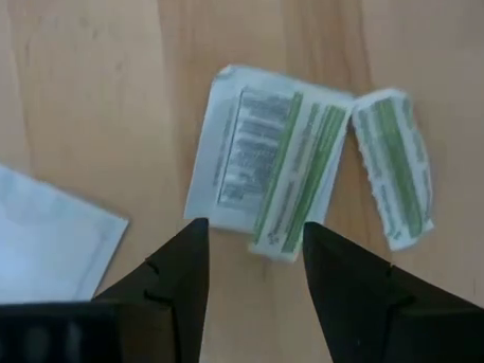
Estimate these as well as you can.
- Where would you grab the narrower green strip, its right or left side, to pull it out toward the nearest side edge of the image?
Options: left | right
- right
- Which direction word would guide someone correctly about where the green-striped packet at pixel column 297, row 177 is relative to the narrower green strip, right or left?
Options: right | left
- left
